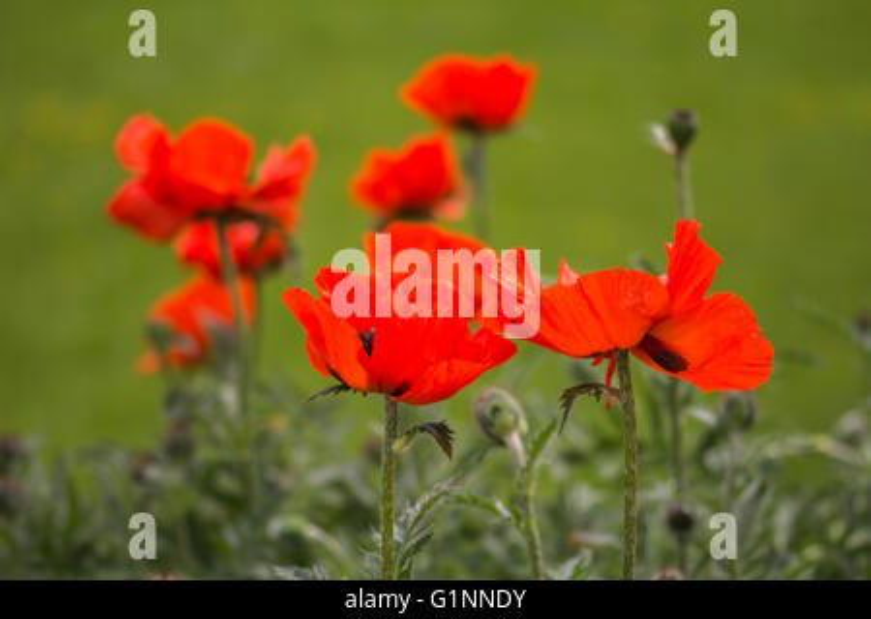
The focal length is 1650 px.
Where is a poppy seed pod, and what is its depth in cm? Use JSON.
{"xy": [500, 414], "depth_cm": 71.5}
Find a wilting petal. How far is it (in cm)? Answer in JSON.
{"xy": [711, 345], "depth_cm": 62.4}
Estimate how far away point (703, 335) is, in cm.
62.4
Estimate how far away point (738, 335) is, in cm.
62.0
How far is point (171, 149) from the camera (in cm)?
89.1
